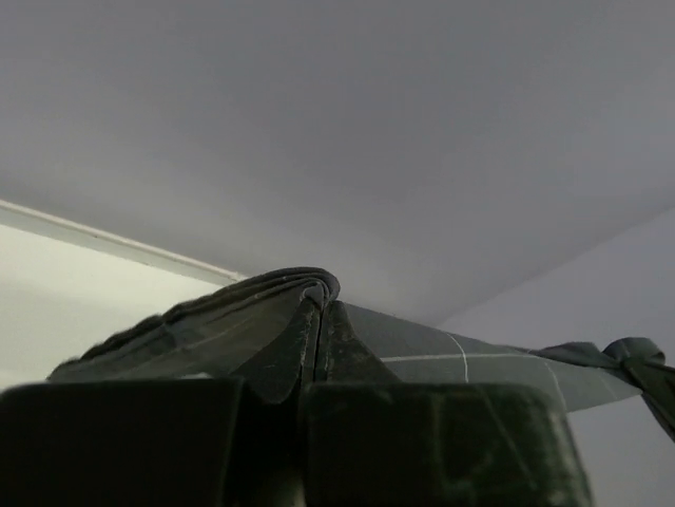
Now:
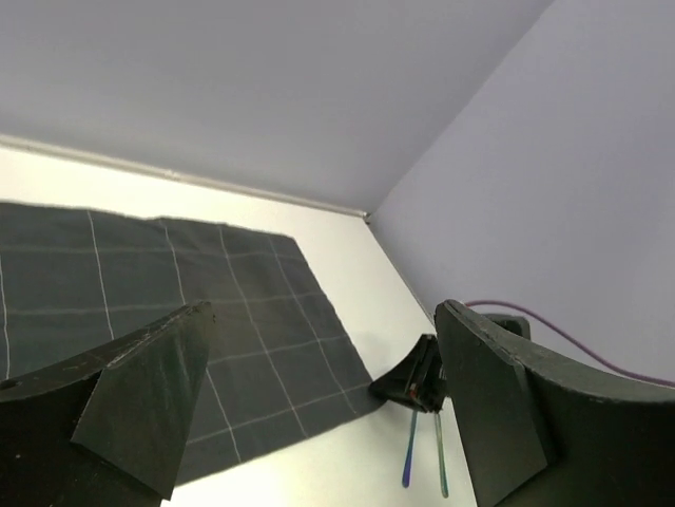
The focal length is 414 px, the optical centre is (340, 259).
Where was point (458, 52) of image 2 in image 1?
[581, 221]
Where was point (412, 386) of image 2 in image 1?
out of view
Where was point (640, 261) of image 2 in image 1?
out of view
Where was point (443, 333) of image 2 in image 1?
on the gripper
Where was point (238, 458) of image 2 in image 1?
out of view
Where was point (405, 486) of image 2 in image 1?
out of view
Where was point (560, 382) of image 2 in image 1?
on the gripper
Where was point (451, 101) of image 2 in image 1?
[551, 259]
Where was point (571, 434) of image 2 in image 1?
on the gripper
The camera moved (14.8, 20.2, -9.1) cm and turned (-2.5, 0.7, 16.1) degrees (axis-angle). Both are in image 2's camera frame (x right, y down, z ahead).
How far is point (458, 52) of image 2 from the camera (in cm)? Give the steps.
In image 1: (581, 221)
Lens distortion: small
Corrected for the turn = (581, 221) rotated by (2.5, -0.7, -16.1) degrees = (554, 138)
Parallax in x = 554 - 458 = 96 px
Pixels from centre = 554 - 340 = 214 px
Depth = (focal length × move right - pixels from centre × move ahead) / parallax = (414 × 14.8 - 214 × (-9.1)) / 96 = (6127.2 - (-1947.4)) / 96 = 8074.6 / 96 = 84.1 cm
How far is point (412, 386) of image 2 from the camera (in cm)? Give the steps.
In image 1: out of view, so can't triangulate
Depth by eye ≈ 58.2 cm
